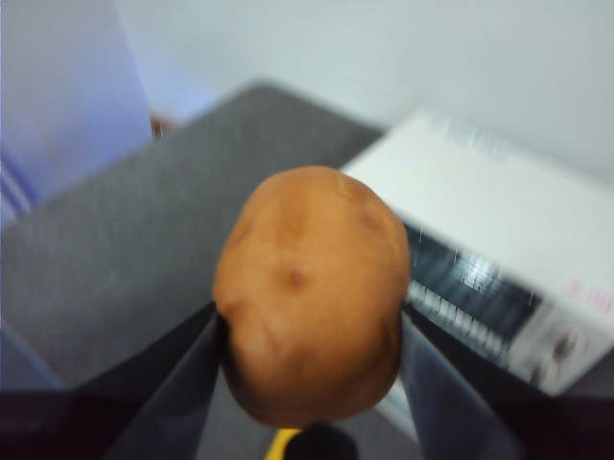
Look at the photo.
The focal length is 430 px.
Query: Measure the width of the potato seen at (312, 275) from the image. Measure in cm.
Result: Approx. 5.3 cm
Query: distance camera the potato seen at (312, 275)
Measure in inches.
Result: Approx. 4.3 in
